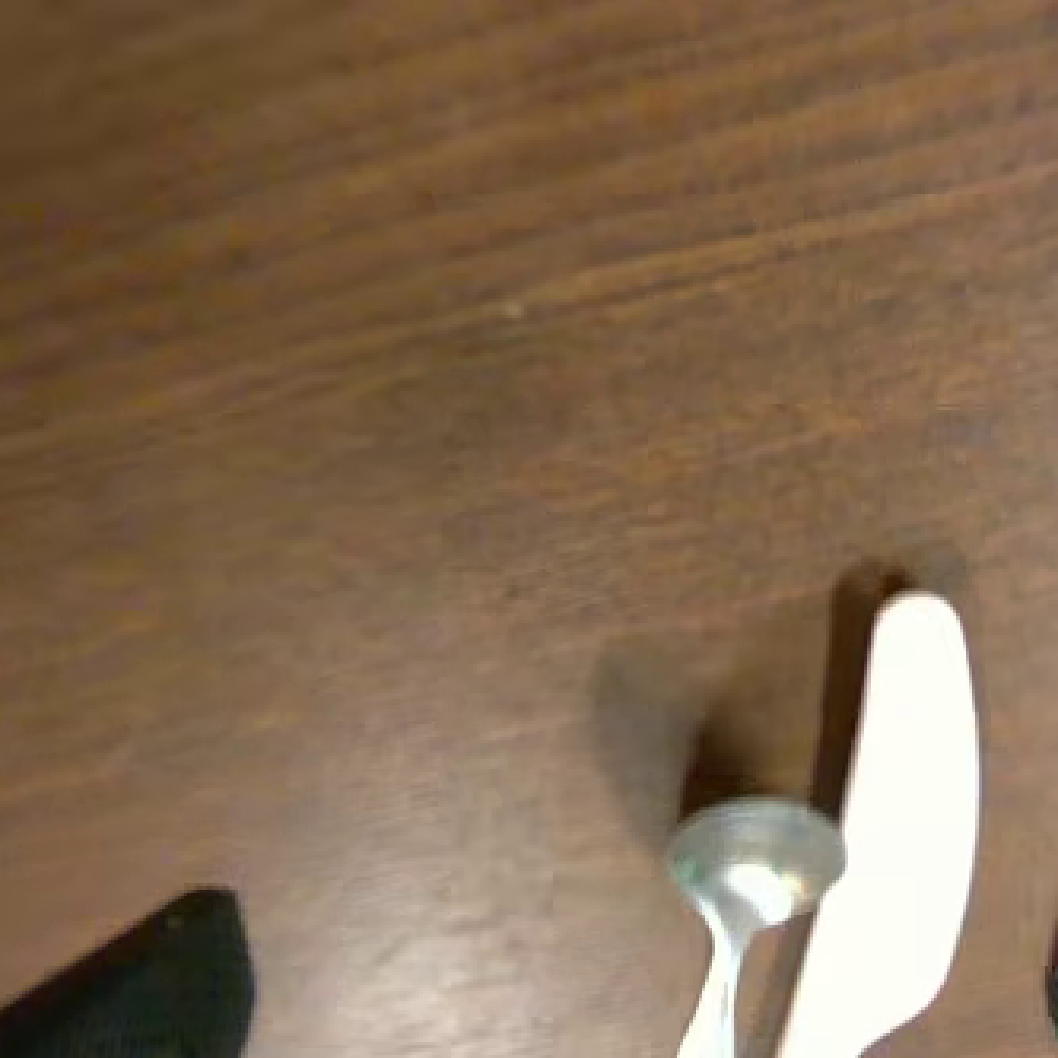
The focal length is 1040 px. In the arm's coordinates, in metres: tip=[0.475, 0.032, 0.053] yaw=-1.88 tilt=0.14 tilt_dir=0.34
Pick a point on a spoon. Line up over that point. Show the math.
Spoon: pixel (741, 907)
Spot straight below the gripper: (686, 660)
Offset right in the picture ≈ 0.009 m
Offset up in the picture ≈ -0.036 m
Picture right, in the arm's axes = (cos(yaw), sin(yaw)) = (cos(-1.88), sin(-1.88)) = (-0.304, -0.953)
Picture up, in the arm's axes = (-sin(yaw), cos(yaw)) = (0.953, -0.304)
Move = offset right · picture right + offset up · picture up = 0.009 · (-0.304, -0.953) + (-0.036) · (0.953, -0.304) = (-0.037, 0.002) m
New position = tip + move = (0.475, 0.032) + (-0.037, 0.002) = (0.438, 0.034) m
Length of the move = √((-0.037)² + 0.002²) = 0.037 m
Lined up to begin with (within 0.02 m)? 0.037 ≥ 0.02, so no
